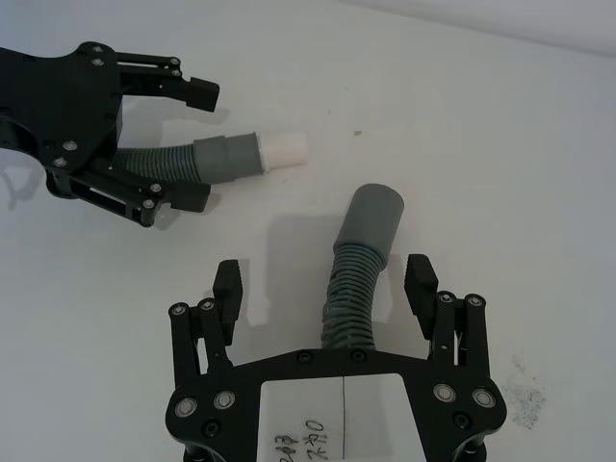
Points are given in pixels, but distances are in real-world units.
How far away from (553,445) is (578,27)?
0.900 ft

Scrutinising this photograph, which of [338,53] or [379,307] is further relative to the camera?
[338,53]

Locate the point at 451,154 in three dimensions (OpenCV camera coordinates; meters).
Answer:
(0.082, -0.044, 0.219)

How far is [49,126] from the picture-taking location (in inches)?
6.15

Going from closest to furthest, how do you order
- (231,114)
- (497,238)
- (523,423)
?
(523,423)
(497,238)
(231,114)

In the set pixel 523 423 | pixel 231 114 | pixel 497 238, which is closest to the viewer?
pixel 523 423

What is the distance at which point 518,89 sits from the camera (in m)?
0.245

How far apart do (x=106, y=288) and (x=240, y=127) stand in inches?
4.83

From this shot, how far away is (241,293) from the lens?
0.537ft

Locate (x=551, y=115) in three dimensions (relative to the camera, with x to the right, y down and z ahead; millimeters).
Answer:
(149, -71, 231)

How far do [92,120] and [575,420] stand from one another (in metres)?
0.235

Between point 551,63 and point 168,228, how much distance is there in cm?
27.3

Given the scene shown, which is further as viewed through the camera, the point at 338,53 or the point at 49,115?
the point at 338,53

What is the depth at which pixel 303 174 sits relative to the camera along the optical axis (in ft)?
0.715

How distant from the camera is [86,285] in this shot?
0.190 m

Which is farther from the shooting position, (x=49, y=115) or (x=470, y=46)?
(x=470, y=46)

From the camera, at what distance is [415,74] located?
10.15 inches

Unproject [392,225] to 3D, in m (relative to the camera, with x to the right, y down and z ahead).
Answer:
(0.037, -0.002, 0.171)

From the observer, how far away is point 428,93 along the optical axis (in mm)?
247

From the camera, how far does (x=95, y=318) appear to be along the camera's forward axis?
0.181m

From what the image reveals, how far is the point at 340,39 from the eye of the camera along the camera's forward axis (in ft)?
0.933

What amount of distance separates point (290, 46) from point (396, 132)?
0.116 metres

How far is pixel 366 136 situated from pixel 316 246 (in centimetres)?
8.2
